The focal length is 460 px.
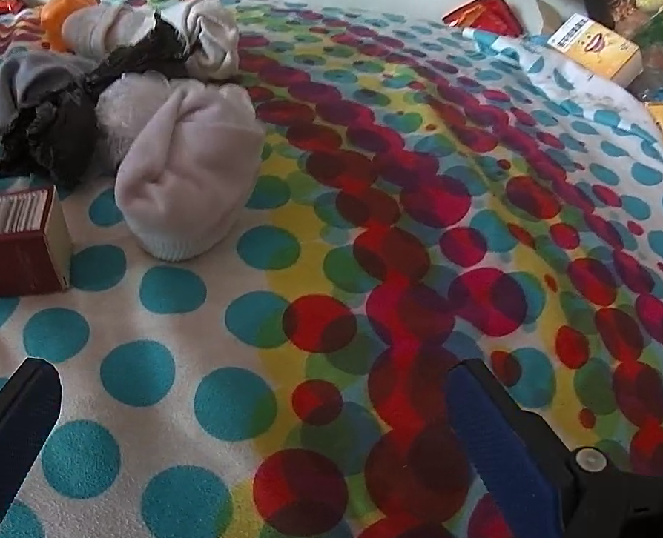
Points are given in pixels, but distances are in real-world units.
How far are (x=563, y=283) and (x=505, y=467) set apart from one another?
132 millimetres

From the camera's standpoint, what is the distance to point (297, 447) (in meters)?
0.128

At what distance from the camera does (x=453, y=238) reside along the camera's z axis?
199 mm

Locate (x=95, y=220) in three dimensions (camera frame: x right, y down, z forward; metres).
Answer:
(-0.100, -0.020, 0.176)

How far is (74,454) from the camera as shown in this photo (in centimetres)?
11.1

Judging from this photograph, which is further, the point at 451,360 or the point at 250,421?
the point at 451,360

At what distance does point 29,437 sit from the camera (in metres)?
0.080

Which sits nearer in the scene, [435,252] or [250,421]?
[250,421]

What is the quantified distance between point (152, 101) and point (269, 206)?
71mm

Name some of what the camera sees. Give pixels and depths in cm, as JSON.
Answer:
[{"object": "dotted cloth", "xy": [179, 321], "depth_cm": 15.0}]

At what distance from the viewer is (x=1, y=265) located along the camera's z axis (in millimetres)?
131

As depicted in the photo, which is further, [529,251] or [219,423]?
[529,251]

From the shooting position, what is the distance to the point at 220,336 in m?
0.149

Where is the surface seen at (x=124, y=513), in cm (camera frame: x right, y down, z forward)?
(-5.3, 6.9, 10.4)

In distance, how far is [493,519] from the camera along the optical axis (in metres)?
0.119

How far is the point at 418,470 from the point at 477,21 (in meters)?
0.479

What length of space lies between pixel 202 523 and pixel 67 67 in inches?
8.76

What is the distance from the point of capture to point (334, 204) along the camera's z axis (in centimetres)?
20.6
